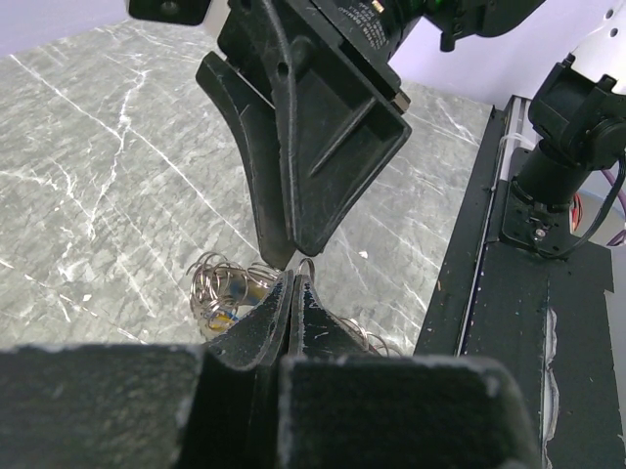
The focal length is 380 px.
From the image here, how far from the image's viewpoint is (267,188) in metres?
0.196

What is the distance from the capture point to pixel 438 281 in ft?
1.186

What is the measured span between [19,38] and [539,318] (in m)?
0.808

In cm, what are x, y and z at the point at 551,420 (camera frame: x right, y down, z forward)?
(17.3, 13.3, 27.4)

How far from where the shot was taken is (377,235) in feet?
1.288

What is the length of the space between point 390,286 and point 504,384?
32.5cm

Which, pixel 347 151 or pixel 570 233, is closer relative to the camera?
pixel 347 151

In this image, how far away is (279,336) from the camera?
0.283ft

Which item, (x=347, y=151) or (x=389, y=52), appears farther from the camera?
(x=389, y=52)

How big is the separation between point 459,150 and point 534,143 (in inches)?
5.05

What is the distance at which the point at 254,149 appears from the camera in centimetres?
19.9

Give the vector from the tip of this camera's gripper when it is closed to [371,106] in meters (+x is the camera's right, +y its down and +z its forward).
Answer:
(0.033, -0.077, 0.023)

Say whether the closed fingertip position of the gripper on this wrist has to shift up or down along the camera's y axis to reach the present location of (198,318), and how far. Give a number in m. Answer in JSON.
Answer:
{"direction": "down", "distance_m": 0.048}

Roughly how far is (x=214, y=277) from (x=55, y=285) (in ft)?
0.431

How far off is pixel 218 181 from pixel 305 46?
283 mm

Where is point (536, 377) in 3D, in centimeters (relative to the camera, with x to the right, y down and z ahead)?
(17.6, 11.1, 29.7)

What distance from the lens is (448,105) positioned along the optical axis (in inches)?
24.31

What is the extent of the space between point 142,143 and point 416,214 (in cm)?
33.7

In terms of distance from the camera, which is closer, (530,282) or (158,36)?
(530,282)

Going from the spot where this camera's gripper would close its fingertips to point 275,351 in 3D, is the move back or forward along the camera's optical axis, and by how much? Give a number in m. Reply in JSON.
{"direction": "back", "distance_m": 0.073}

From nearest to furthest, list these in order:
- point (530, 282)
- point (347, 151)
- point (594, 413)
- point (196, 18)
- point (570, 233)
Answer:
point (347, 151)
point (196, 18)
point (594, 413)
point (530, 282)
point (570, 233)

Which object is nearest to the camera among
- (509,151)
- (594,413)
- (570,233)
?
(594,413)

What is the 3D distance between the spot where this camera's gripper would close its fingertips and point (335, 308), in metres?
0.186

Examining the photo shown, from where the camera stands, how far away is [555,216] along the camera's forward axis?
0.426 m

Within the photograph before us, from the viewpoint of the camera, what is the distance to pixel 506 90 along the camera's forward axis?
66.3cm

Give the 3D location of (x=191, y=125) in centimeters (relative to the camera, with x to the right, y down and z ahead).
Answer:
(-15.8, -14.6, 50.1)

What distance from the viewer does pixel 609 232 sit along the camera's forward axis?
428mm
